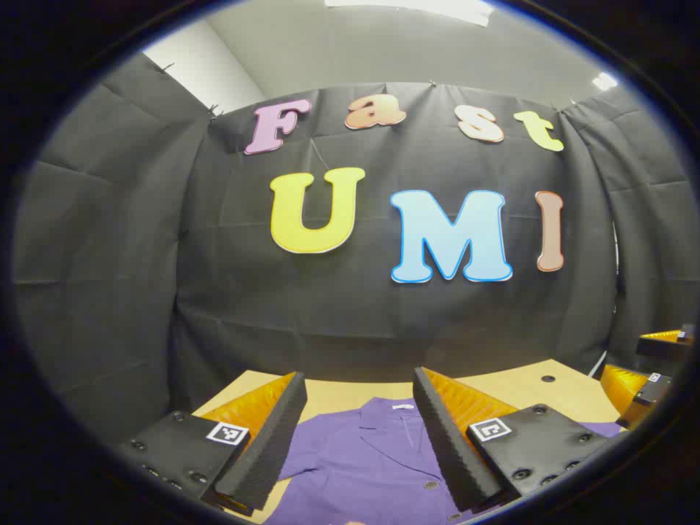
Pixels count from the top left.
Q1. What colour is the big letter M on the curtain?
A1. The letter M is light blue.

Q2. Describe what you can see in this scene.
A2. A garment with a collar lies on a table in front of a gripper with two open jaws. Behind the table hangs a dark curtain with colourful letters spelling "Fast UMI". Part of another similar device is visible at the right edge.

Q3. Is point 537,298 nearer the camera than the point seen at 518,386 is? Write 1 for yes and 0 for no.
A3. 0

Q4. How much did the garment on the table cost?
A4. I can't tell its price from the photo.

